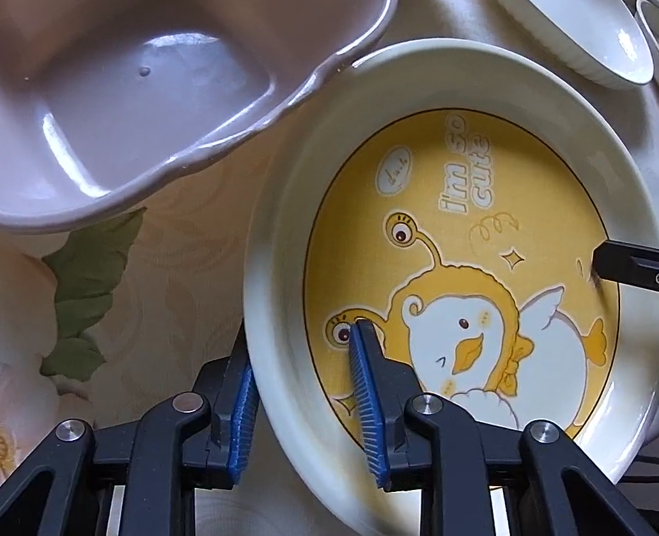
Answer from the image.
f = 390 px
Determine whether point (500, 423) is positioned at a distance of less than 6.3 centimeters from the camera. Nope.
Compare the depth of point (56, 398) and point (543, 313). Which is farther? Point (543, 313).
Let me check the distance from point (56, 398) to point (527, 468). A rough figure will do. 14 centimeters.
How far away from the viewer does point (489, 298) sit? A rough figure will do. 15 centimeters.
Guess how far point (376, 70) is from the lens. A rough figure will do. 12 centimeters.
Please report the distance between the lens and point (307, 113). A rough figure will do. 11 centimeters.
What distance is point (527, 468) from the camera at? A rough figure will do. 6 centimeters.
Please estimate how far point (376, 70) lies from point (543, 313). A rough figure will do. 12 centimeters.
